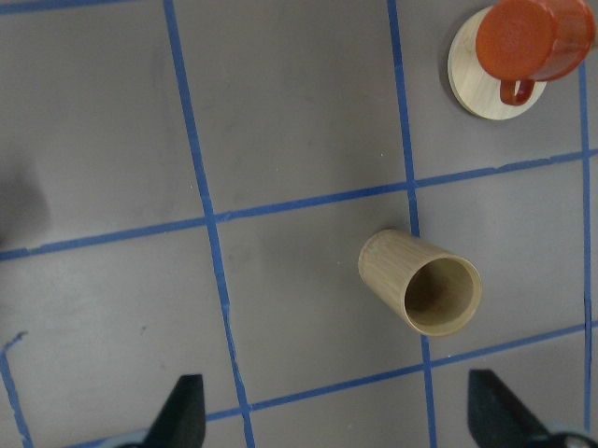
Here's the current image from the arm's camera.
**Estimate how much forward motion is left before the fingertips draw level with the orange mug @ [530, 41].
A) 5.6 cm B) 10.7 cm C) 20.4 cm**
C)

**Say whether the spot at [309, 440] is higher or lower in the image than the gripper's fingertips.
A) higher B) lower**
B)

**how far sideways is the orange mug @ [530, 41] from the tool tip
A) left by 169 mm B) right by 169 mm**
B)

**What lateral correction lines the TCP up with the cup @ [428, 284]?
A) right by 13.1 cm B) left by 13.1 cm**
A)

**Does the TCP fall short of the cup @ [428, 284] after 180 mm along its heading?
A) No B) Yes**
B)

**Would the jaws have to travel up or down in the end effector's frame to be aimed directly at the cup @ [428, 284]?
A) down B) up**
A)

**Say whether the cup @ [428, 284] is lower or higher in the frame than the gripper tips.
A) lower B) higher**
B)

